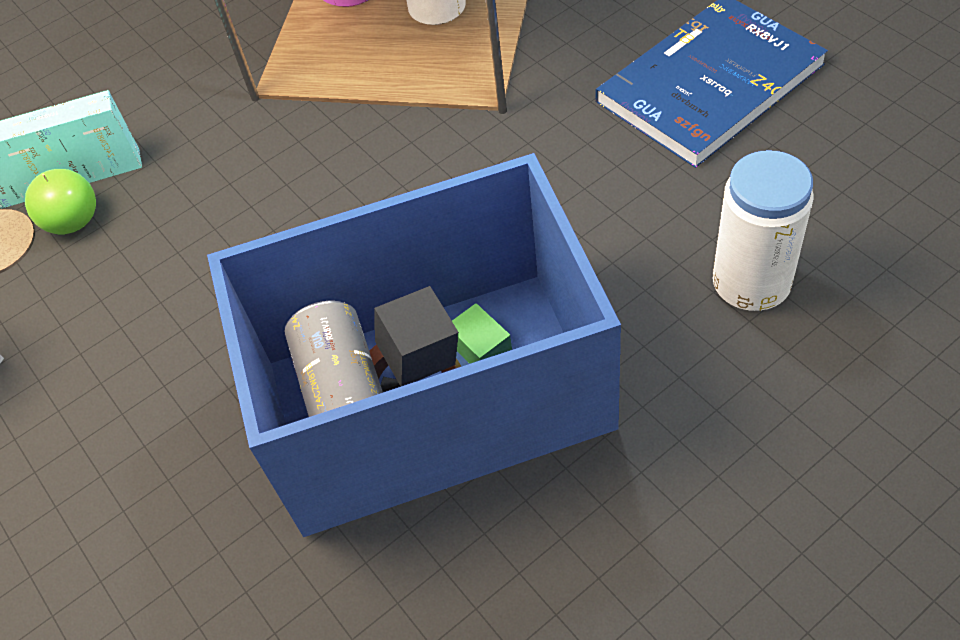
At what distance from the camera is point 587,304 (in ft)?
2.811

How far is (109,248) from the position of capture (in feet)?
3.718

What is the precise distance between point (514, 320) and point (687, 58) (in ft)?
1.308

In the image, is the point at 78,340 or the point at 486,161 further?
the point at 486,161

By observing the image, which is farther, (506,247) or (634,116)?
(634,116)

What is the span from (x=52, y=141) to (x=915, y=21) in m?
0.998

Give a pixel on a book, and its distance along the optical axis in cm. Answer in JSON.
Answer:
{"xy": [710, 79], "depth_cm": 116.1}

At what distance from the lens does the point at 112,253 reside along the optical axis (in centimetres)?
112.8

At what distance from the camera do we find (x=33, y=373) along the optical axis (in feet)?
3.432

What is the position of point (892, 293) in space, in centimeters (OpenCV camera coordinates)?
(40.0, -2.6, 99.8)

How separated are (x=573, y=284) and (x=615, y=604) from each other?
0.886 ft

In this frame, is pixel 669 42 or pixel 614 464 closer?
pixel 614 464

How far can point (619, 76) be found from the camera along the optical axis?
3.865 feet

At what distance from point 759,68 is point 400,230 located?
1.629 ft

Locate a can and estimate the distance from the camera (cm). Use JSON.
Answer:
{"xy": [330, 356], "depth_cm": 87.0}

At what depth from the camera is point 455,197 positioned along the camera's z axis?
36.12 inches

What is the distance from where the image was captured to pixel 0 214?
1.174 meters

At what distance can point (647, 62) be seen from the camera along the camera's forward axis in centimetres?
118.7

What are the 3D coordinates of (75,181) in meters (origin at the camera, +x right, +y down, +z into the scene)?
(-0.439, -0.150, 1.116)
